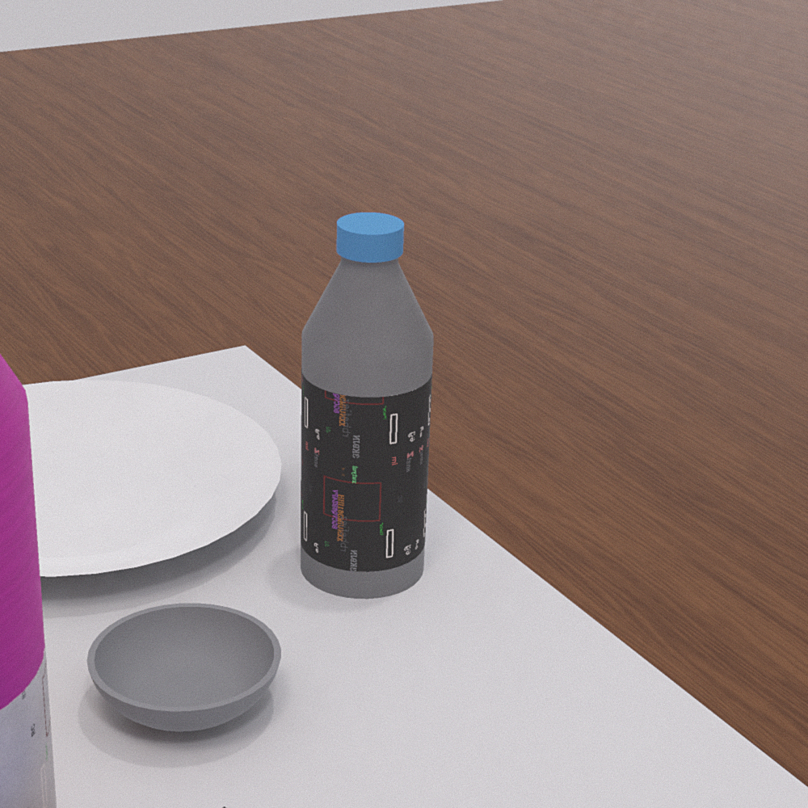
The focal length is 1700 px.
- which farther the bowl near [184, 665] or pixel [417, 170]: Pixel [417, 170].
- 3D distance between the bottle near [365, 419] and pixel [334, 166]: 3.47 meters.
- nearer the camera, pixel [174, 525] or pixel [619, 593]: Pixel [174, 525].
- more distant: pixel [632, 336] or the bottle near [365, 419]: Pixel [632, 336].
- front-most of pixel [334, 166], pixel [351, 46]: Pixel [334, 166].
- the bowl near [184, 665] to pixel [174, 525] dist: 0.13 meters.
